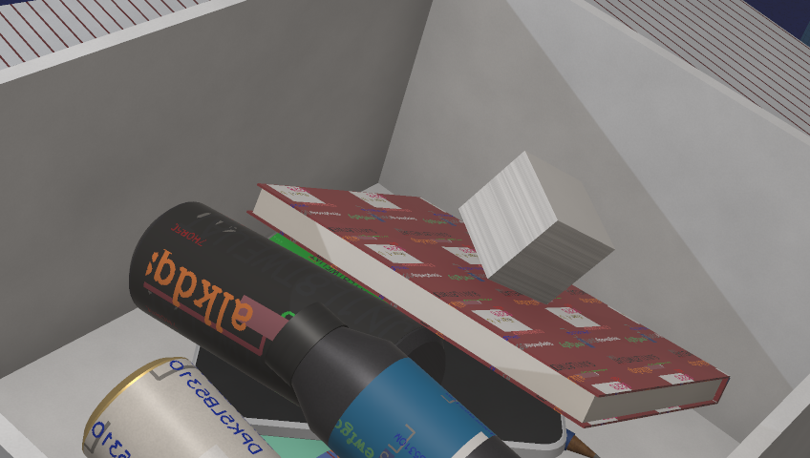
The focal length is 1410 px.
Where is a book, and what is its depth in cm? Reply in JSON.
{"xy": [489, 316], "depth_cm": 54.1}
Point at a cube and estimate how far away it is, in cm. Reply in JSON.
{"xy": [535, 229], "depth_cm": 55.6}
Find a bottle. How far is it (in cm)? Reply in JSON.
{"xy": [373, 394], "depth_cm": 48.2}
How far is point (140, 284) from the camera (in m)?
0.586
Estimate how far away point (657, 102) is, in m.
0.685
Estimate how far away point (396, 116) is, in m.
0.796
